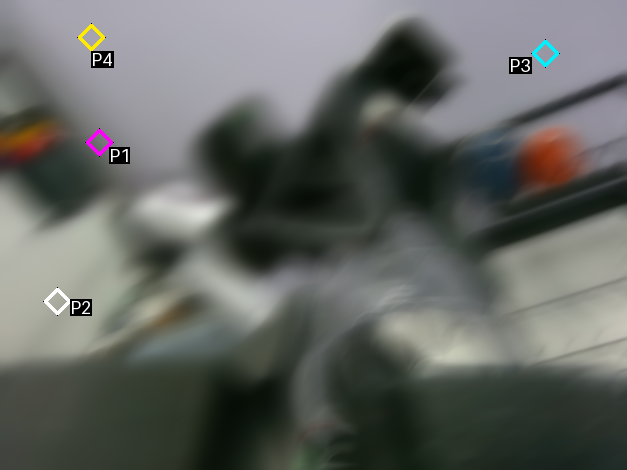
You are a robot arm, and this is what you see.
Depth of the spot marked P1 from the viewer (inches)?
26.1 in
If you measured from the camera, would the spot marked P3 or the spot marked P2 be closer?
The spot marked P3
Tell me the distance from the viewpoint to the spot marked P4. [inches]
23.5 in
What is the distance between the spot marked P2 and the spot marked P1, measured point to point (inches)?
87.1 in
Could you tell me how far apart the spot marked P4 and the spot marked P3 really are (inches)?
27.9 in
